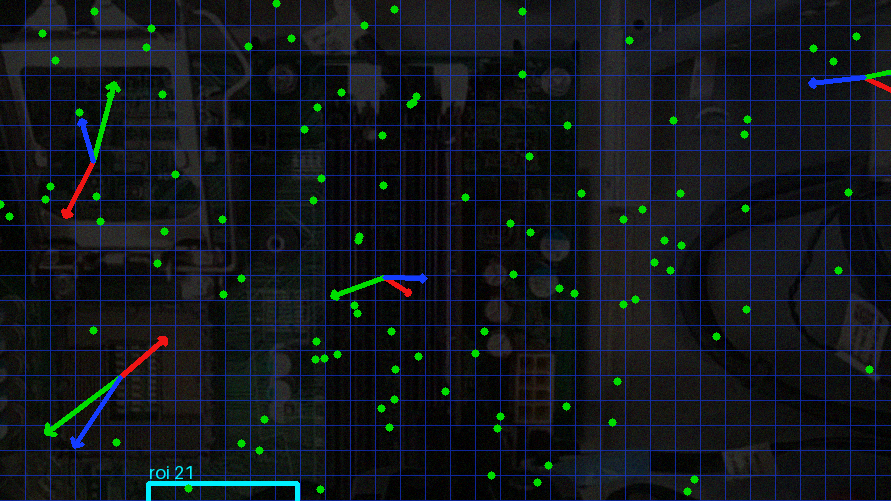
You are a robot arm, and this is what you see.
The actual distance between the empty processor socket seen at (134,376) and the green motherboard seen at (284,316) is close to 1.7 inches.
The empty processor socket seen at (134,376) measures 1.6 inches across.
